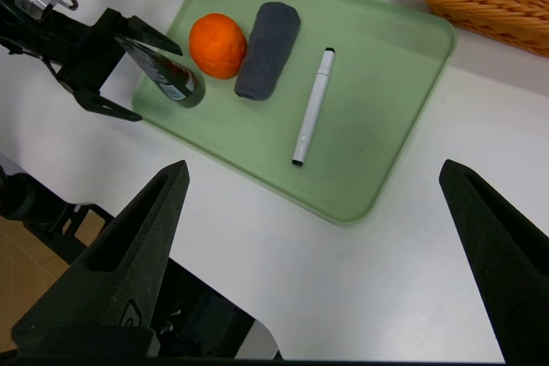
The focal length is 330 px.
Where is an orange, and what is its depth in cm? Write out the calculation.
Pixel: (217, 39)
Opposite edges: (189, 34), (244, 56)
Apparent size = √((244 - 189)² + (56 - 34)²) = 59 px
True size ≈ 7.0 cm
Distance = focal length × true size / apparent size = 330 × 7.0 / 59 = 39.2 cm
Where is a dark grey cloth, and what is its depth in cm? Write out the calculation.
Pixel: (276, 27)
Opposite edges: (248, 45), (287, 58)
Apparent size = √((287 - 248)² + (58 - 45)²) = 41 px
True size ≈ 5.1 cm
Distance = focal length × true size / apparent size = 330 × 5.1 / 41 = 41.0 cm
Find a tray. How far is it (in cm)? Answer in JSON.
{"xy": [391, 41], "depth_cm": 39.9}
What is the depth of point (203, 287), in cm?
51.6
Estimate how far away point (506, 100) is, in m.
0.354
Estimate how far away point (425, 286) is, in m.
0.344
